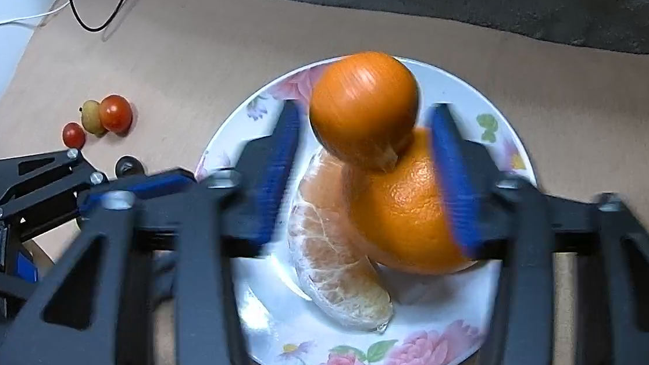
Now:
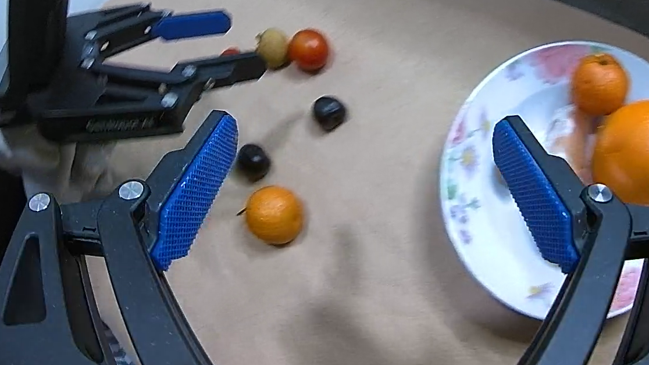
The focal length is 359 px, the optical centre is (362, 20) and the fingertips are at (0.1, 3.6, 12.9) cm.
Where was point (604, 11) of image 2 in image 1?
[393, 6]
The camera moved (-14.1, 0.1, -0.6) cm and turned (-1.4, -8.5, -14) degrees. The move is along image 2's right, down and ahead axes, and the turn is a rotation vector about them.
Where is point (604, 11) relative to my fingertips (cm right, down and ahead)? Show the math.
Match in image 1: (393, 6)
Lens distortion: too large to triangulate
Estimated depth ≈ 24.8 cm
Right of the camera ≈ 20.1 cm
Down from the camera ≈ -0.7 cm
From the fingertips = (right, down, depth) - fingertips = (20.1, -0.7, 24.8) - (0.1, 3.6, 12.9) = (20.0, -4.3, 11.9) cm
Between the fingers? no
